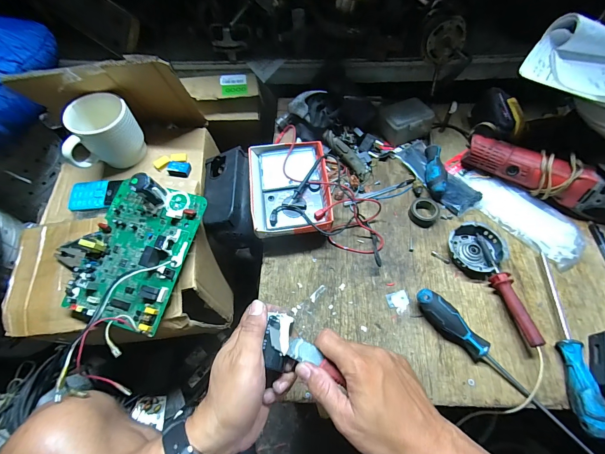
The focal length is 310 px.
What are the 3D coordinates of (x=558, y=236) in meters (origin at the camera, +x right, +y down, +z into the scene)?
(0.431, 0.015, 0.507)

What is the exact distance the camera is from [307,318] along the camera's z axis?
0.473 m

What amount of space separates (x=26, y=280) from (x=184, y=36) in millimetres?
564

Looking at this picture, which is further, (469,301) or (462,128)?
(462,128)

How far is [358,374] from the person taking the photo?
0.272m

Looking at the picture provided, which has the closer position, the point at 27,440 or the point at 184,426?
the point at 184,426

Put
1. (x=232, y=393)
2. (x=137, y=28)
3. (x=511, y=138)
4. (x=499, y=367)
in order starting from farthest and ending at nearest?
1. (x=137, y=28)
2. (x=511, y=138)
3. (x=499, y=367)
4. (x=232, y=393)

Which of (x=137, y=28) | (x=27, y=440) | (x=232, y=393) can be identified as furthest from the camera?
(x=137, y=28)

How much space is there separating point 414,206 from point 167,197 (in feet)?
1.349

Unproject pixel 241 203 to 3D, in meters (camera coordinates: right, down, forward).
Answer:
(-0.104, -0.040, 0.522)

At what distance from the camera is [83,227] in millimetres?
499

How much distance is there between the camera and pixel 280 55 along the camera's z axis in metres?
0.659

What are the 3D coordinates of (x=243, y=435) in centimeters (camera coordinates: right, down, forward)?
(-5.2, 18.5, 26.9)

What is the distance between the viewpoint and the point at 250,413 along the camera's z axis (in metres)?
0.267

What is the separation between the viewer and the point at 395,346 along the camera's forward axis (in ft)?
1.460

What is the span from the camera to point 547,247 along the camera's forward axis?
49.7cm

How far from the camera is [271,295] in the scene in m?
0.491

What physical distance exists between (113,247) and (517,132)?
715 millimetres

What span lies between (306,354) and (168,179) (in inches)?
15.92

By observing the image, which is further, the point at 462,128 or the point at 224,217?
the point at 462,128

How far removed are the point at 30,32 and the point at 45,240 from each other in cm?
38.1

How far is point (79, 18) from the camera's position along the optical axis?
0.625 metres

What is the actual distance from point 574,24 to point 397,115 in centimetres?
27.9
